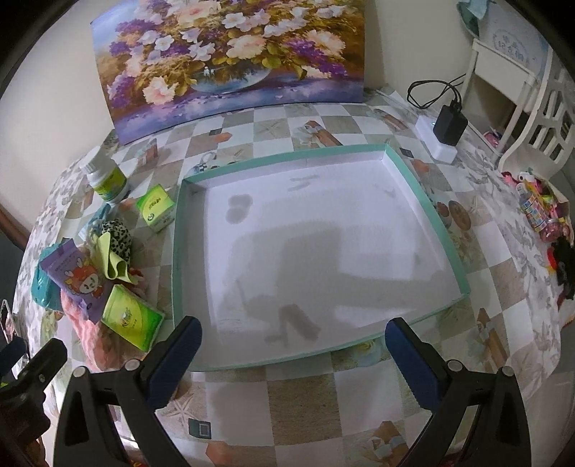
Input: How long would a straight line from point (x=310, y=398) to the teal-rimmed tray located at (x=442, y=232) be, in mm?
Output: 226 mm
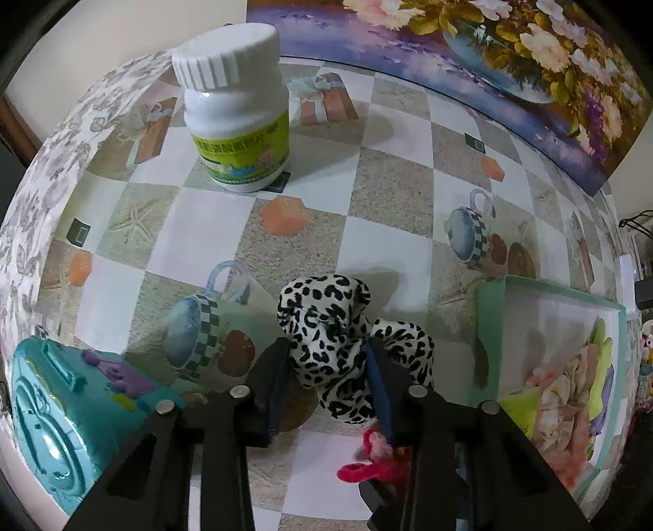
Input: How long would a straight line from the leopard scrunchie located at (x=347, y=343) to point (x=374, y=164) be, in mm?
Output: 137 mm
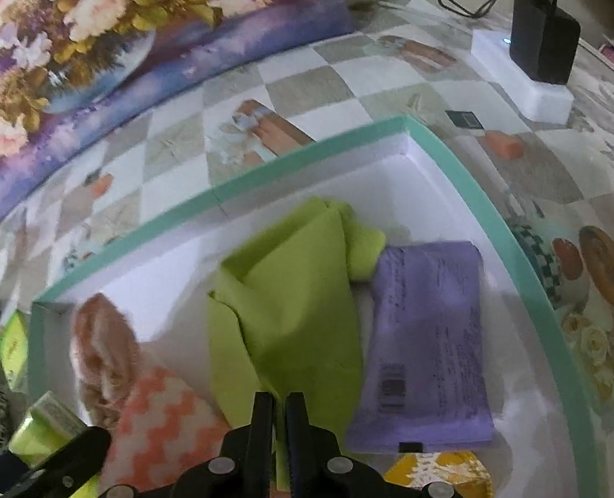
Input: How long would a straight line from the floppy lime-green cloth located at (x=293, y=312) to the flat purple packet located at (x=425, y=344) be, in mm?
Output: 55 mm
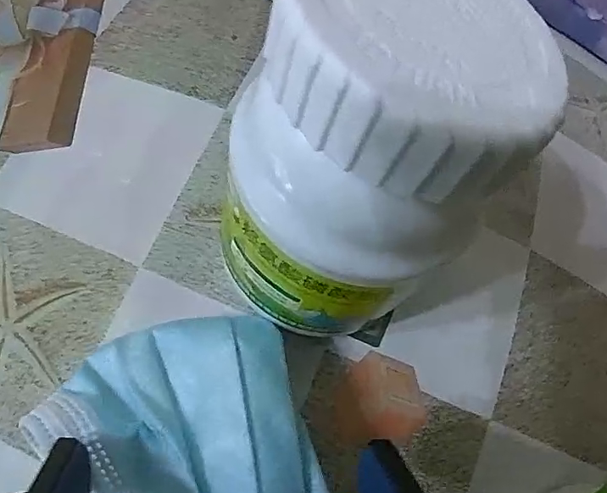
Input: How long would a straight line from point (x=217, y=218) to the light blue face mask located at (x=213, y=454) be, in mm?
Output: 81 mm
